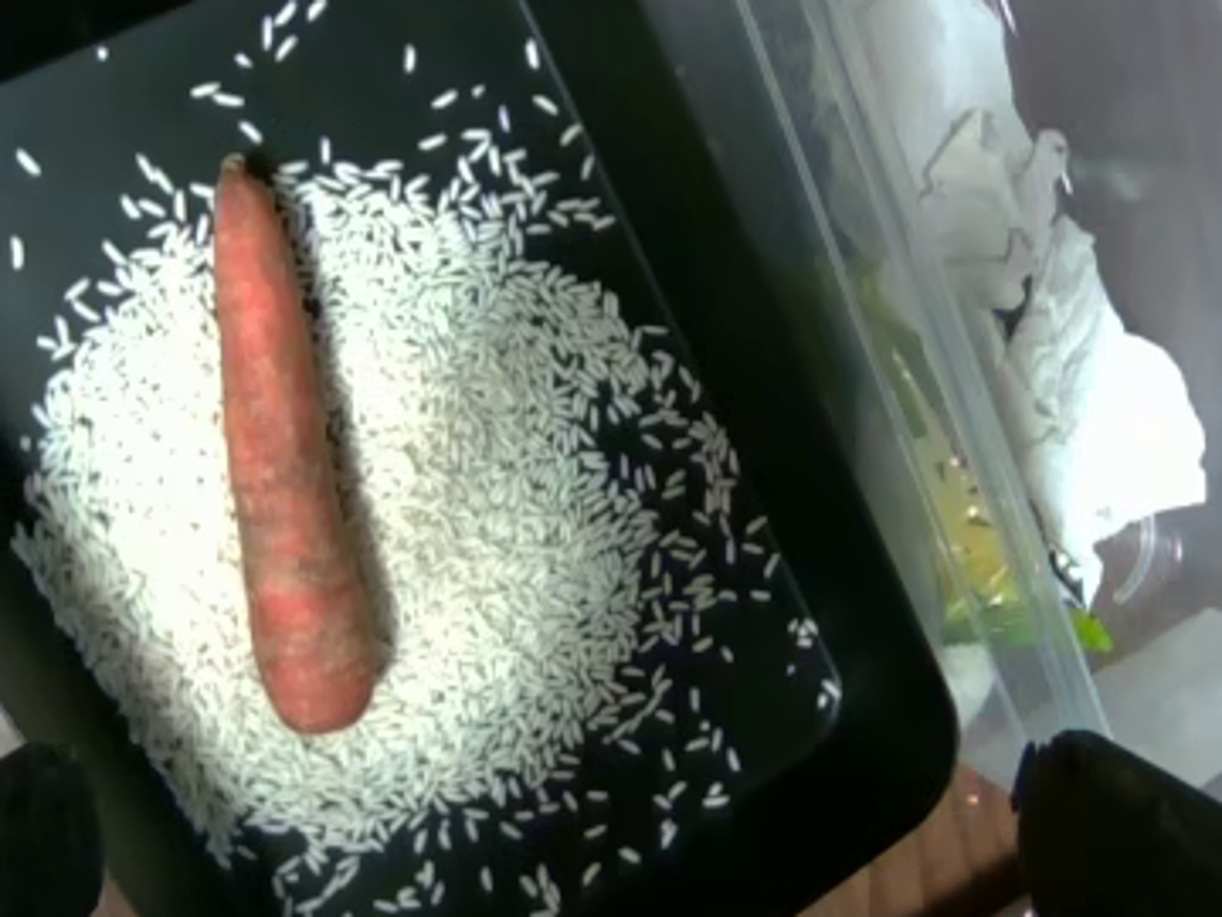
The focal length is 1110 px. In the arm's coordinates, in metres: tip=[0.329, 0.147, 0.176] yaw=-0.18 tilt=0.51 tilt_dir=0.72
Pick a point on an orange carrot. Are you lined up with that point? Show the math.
Orange carrot: at (313, 636)
Where the gripper would land: (310, 514)
Error right in the image ~ 0.000 m
Error up in the image ~ -0.027 m
Image right, in the arm's axes = (cos(yaw), sin(yaw)) = (cos(-0.18), sin(-0.18)) = (0.984, -0.179)
Image up, in the arm's axes = (-sin(yaw), cos(yaw)) = (0.179, 0.984)
Move = error right * image right + error up * image up = 0.000 * (0.984, -0.179) + (-0.027) * (0.179, 0.984) = (-0.005, -0.027) m
New position = tip + move = (0.329, 0.147) + (-0.005, -0.027) = (0.324, 0.120) m
Length of the move = sqrt((-0.005)**2 + (-0.027)**2) = 0.027 m
Lined up (within 0.02 m)? 0.027 >= 0.02, so no
